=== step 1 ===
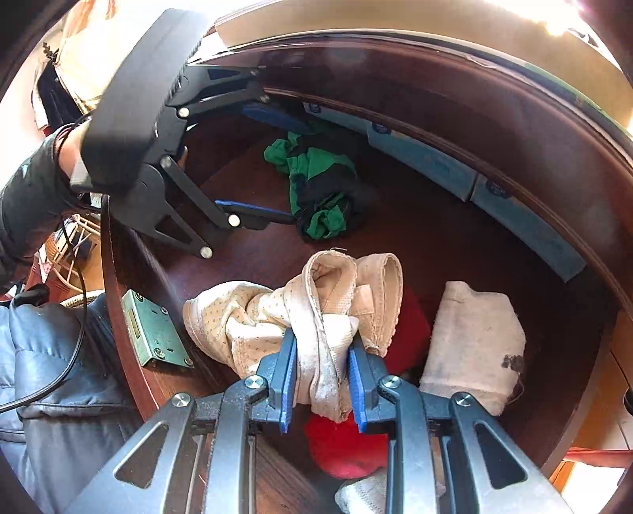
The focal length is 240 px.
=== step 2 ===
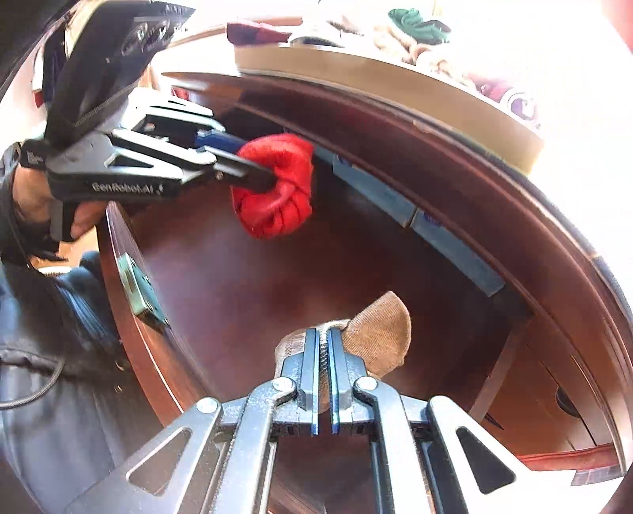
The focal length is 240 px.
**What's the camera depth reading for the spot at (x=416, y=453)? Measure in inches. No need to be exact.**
2

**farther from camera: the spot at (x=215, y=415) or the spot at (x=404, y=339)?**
spot at (x=404, y=339)

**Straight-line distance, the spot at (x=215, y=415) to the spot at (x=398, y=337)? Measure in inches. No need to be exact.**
4

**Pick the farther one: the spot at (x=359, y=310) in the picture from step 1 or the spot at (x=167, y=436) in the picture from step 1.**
spot at (x=359, y=310) in the picture from step 1

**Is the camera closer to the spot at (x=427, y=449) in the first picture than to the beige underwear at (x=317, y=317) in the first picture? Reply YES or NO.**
YES

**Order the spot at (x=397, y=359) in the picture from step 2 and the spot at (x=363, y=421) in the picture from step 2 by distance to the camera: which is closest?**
spot at (x=363, y=421) in the picture from step 2

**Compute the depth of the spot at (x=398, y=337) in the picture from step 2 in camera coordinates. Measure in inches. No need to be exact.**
5

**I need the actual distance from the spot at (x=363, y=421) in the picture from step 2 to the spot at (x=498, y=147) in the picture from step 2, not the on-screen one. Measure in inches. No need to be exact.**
7

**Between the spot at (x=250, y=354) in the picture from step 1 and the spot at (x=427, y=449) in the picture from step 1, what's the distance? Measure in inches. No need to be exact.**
4

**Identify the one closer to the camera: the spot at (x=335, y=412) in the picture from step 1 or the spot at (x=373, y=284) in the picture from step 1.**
spot at (x=335, y=412) in the picture from step 1

